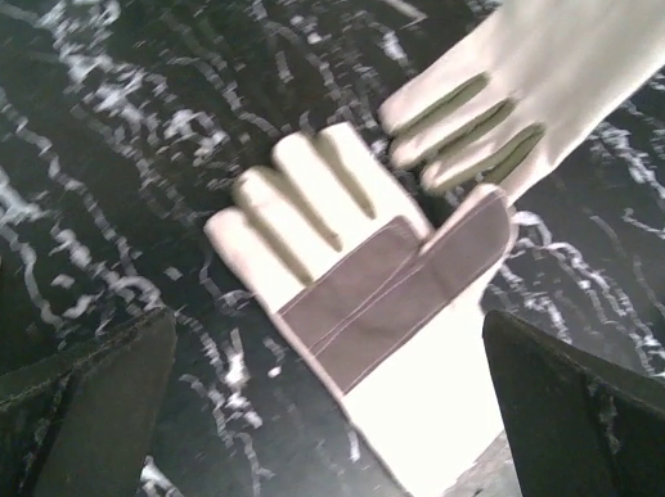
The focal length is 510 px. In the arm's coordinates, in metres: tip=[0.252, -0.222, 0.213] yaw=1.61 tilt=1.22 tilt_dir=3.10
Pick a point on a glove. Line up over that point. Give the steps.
Glove: at (373, 292)
Going straight down, the gripper lands at: (263, 382)
Gap right in the picture ≈ 0.076 m
Gap up in the picture ≈ 0.066 m
Picture right, in the arm's axes = (cos(yaw), sin(yaw)) = (cos(1.61), sin(1.61)) = (-0.039, 0.999)
Picture up, in the arm's axes = (-sin(yaw), cos(yaw)) = (-0.999, -0.039)
Move = gap right × picture right + gap up × picture up = 0.076 × (-0.039, 0.999) + 0.066 × (-0.999, -0.039) = (-0.069, 0.073) m
Target = tip + move = (0.252, -0.222) + (-0.069, 0.073) = (0.183, -0.149) m
Length of the move = √((-0.069)² + 0.073²) = 0.100 m
Already lined up (within 0.02 m)? 0.100 ≥ 0.02, so no
